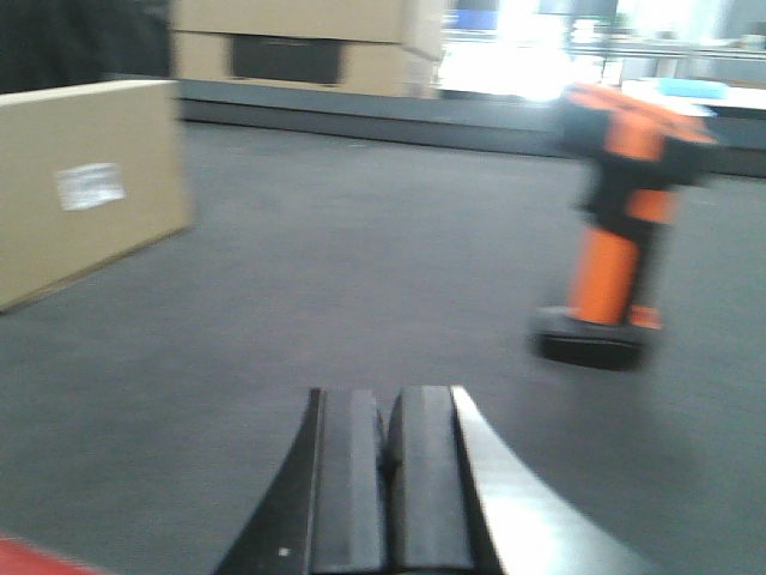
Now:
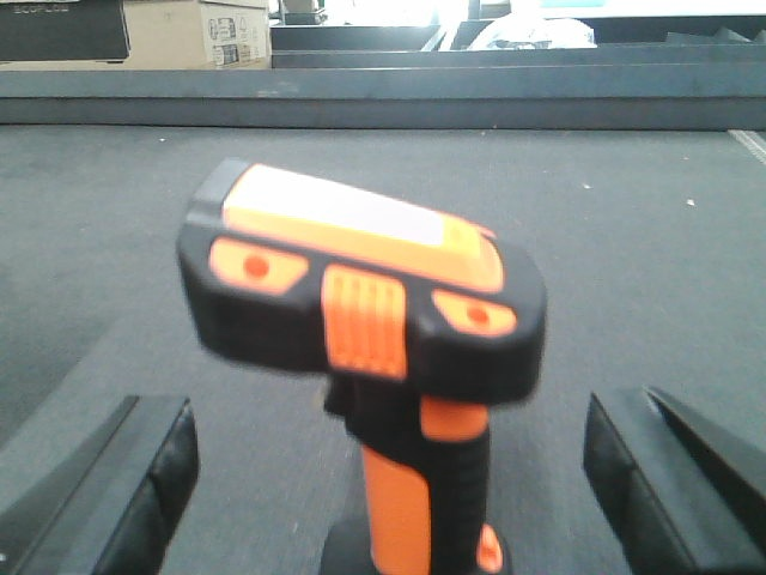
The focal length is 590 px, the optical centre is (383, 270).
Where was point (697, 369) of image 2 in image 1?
[467, 264]
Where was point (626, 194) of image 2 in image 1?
[449, 184]
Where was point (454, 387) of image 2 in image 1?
moved
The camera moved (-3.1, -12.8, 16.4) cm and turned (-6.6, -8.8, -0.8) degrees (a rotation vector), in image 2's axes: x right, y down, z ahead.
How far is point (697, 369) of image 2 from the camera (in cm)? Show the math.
In image 1: (467, 264)
Lens distortion: small
With the camera's turn undone = (467, 264) rotated by (6.6, 8.8, 0.8) degrees = (564, 196)
Shift in y = 196 - 369 = -173 px
Pixels from centre = 196 - 270 = -74 px
Depth = (focal length × move down - pixels from centre × move ahead) / shift = (590 × (-12.8) - (-74) × 16.4) / (-173) = (-7552 - (-1213.6)) / (-173) = -6338.4 / (-173) = 36.6 cm
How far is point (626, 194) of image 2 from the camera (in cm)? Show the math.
In image 1: (449, 184)
Lens distortion: small
With the camera's turn undone = (449, 184) rotated by (6.6, 8.8, 0.8) degrees = (548, 111)
Shift in y = 111 - 194 = -83 px
Pixels from centre = 111 - 270 = -159 px
Depth = (focal length × move down - pixels from centre × move ahead) / shift = (590 × (-12.8) - (-159) × 16.4) / (-83) = (-7552 - (-2607.6)) / (-83) = -4944.4 / (-83) = 59.6 cm
